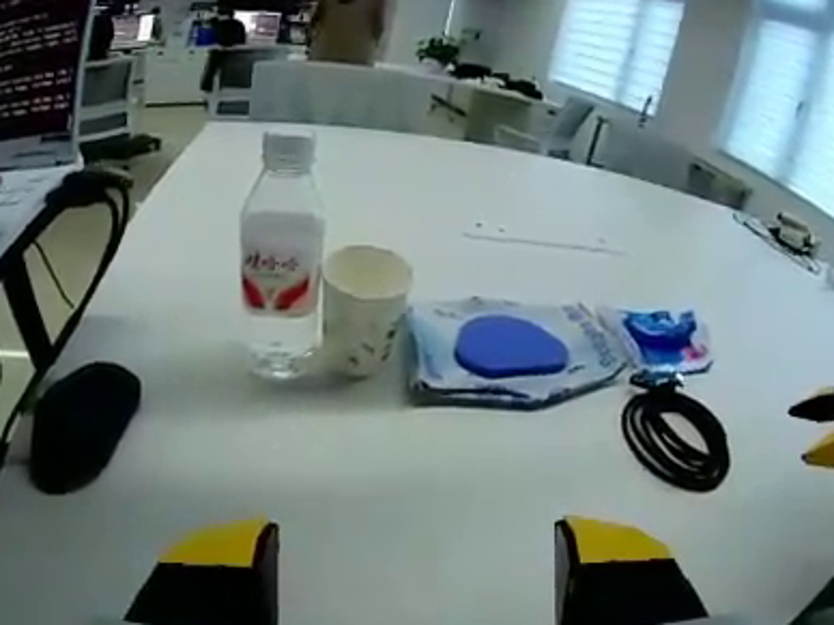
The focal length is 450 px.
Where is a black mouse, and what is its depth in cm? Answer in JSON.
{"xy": [82, 428], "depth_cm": 21.9}
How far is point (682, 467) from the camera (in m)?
0.306
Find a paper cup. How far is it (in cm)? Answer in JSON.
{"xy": [362, 308], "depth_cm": 29.1}
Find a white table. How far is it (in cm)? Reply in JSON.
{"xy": [424, 482], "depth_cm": 27.3}
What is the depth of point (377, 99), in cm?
111.1
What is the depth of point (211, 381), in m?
0.304
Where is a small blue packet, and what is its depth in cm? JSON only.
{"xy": [658, 336], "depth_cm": 43.8}
